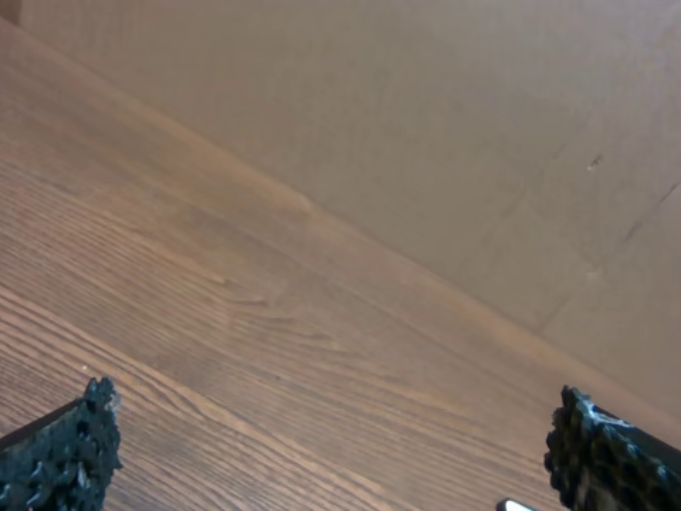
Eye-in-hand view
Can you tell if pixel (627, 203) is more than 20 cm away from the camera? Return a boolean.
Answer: true
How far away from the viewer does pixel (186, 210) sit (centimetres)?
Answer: 45
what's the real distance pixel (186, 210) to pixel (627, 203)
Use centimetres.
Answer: 52
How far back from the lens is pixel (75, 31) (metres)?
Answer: 0.59
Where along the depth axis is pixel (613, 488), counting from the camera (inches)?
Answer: 3
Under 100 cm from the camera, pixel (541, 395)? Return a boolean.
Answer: true
